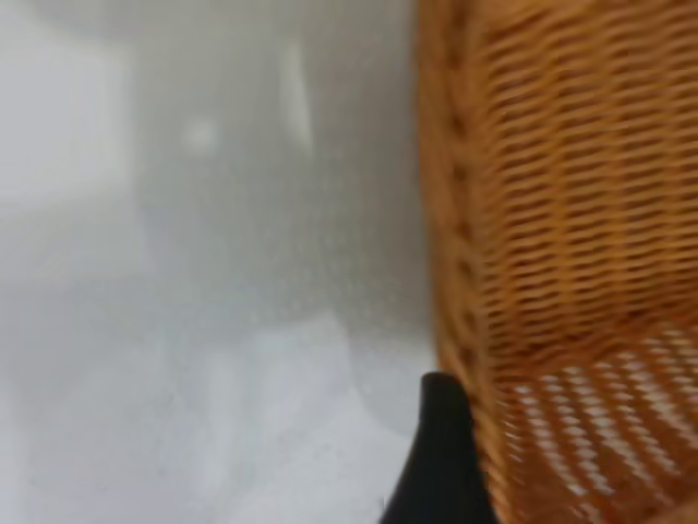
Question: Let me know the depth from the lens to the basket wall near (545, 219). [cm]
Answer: 25.0 cm

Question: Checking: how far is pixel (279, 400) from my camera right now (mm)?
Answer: 268 mm

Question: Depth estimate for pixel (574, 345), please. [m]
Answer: 0.267 m

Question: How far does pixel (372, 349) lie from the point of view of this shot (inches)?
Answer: 10.7 in

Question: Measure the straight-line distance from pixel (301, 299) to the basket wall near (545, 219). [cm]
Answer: 9.7 cm

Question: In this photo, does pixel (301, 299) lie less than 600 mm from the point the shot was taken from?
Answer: yep

